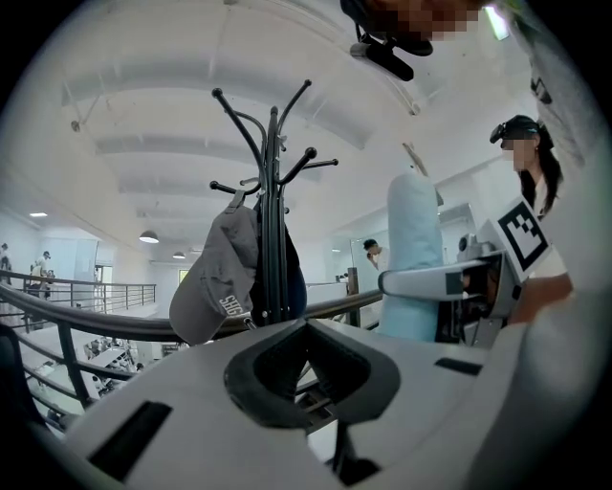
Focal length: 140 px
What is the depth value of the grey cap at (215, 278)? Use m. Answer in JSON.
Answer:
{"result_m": 0.190}
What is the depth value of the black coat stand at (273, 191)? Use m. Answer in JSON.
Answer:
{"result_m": 0.295}
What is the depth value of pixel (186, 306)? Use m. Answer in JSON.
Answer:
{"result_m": 0.176}
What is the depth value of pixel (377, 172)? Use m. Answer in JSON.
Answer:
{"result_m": 2.309}
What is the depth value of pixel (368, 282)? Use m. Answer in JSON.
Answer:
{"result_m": 4.245}
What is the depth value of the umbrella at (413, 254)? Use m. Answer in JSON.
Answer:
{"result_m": 0.144}
